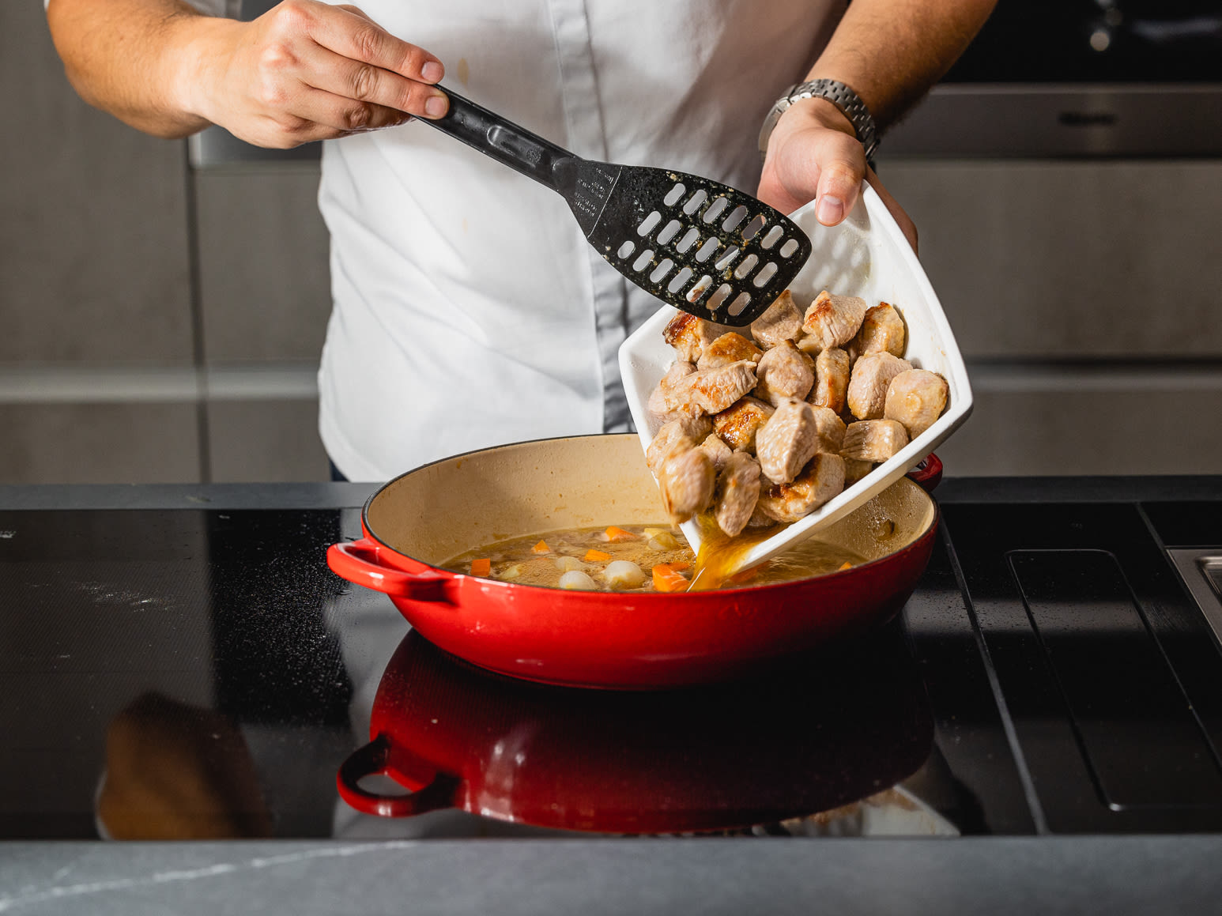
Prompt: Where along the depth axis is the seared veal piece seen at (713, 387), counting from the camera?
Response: It's roughly 0.983 m from the lens.

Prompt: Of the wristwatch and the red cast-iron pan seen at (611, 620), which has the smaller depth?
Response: Closer: the red cast-iron pan

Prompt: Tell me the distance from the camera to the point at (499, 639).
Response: Around 0.880 m.

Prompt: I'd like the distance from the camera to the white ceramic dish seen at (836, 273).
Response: Looks like 1.045 m.

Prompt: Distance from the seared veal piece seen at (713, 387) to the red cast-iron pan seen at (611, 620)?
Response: That's roughly 0.178 m.

